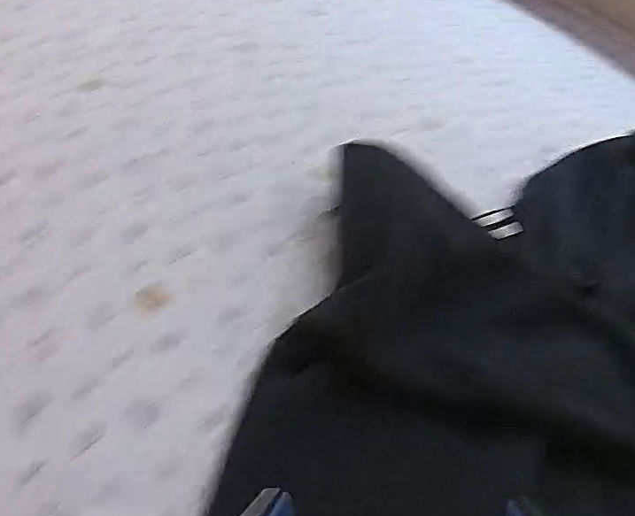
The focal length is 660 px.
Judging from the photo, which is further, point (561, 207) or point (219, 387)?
point (561, 207)

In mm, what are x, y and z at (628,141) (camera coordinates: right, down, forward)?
(379, -154, 751)

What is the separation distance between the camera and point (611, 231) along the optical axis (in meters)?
0.67

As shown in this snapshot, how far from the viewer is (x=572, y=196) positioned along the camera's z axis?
0.68 m

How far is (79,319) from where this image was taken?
0.35 metres

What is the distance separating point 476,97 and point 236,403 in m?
0.67

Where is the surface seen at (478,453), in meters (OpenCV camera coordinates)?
(0.094, 0.114, 0.368)

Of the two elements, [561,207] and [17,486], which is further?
[561,207]

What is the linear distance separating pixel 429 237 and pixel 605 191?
1.146 ft

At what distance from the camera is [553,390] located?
432 millimetres

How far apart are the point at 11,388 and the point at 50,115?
250 mm

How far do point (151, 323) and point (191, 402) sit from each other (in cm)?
5.6

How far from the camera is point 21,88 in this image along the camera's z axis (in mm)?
486

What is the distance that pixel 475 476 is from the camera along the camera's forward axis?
0.35m

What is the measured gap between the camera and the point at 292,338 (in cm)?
36.9

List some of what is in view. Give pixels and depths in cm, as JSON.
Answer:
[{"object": "garment", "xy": [491, 359], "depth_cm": 43.1}, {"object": "bed", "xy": [50, 180], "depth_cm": 42.0}]

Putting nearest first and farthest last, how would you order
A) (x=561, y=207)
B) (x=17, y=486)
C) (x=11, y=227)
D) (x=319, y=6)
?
(x=17, y=486), (x=11, y=227), (x=561, y=207), (x=319, y=6)

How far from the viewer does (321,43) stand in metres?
0.80
